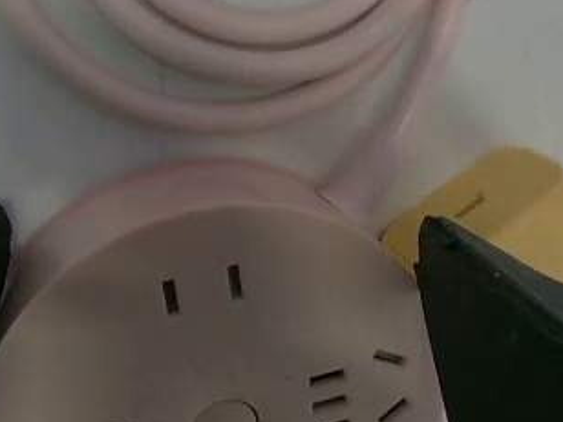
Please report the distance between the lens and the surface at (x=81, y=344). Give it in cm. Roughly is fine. The z-distance from the camera to the surface at (x=81, y=344) is 13 centimetres.
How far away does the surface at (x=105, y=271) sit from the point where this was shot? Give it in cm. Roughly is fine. From the lens, the surface at (x=105, y=271) is about 13 centimetres away.
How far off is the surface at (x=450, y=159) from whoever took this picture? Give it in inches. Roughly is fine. Seen from the camera, the surface at (x=450, y=159) lies at a depth of 7 inches.
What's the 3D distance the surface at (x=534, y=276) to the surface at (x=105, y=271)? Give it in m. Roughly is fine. Measured in 3D, the distance from the surface at (x=534, y=276) to the surface at (x=105, y=271) is 0.07 metres.
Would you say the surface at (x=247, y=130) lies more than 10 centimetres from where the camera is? Yes
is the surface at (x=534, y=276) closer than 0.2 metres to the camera Yes
